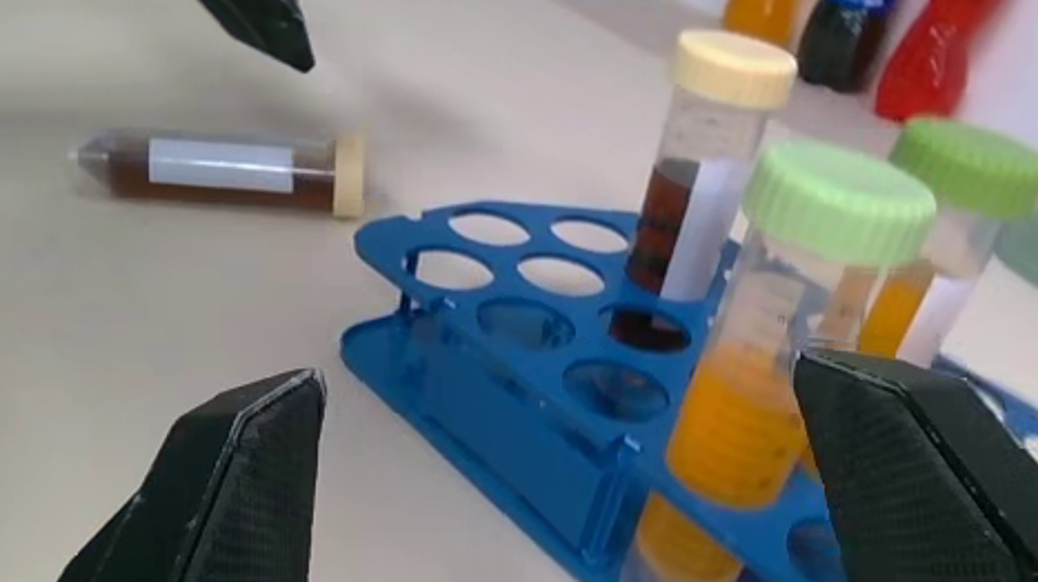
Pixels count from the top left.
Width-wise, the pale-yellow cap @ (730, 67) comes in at 3.2 cm.
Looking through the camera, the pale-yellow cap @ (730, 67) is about 23.0 cm away.
